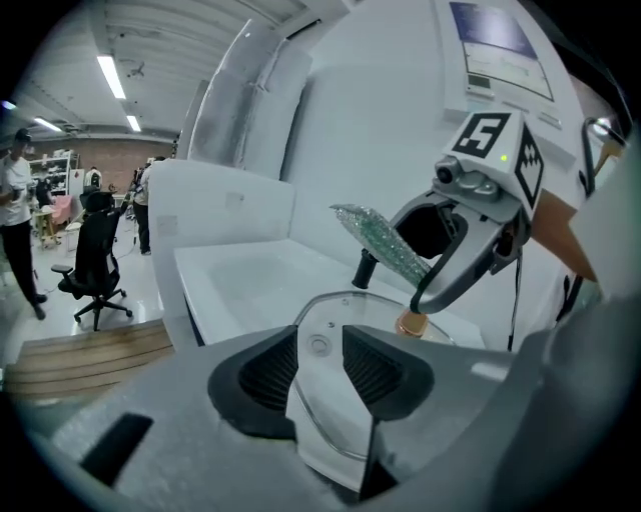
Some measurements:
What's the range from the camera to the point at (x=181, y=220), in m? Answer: 0.331 metres
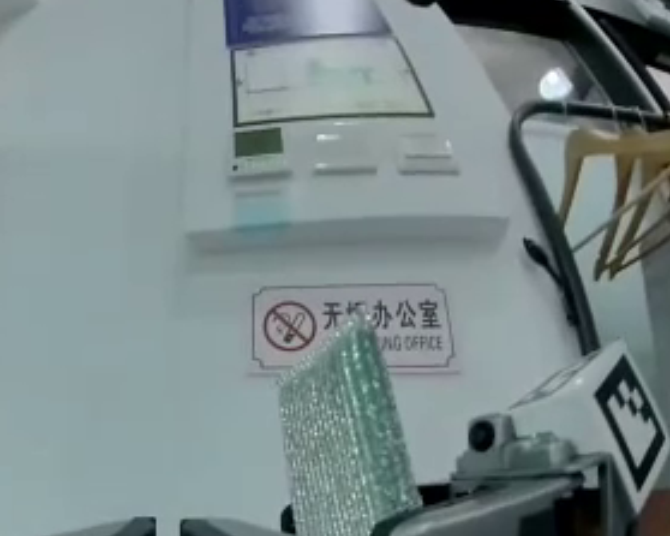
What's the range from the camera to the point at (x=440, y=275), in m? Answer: 0.513 metres
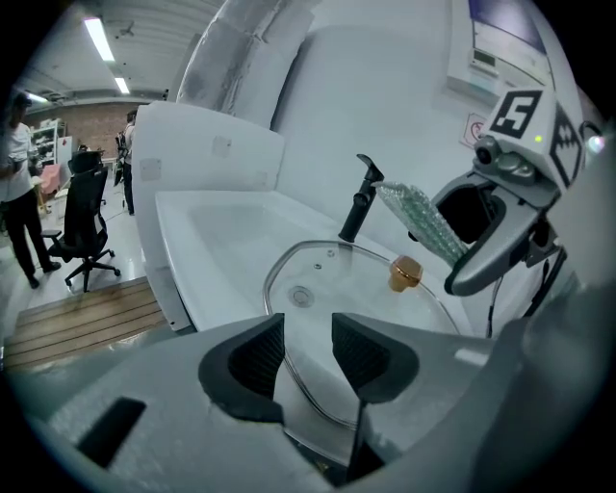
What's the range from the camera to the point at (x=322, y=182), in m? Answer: 0.484 metres
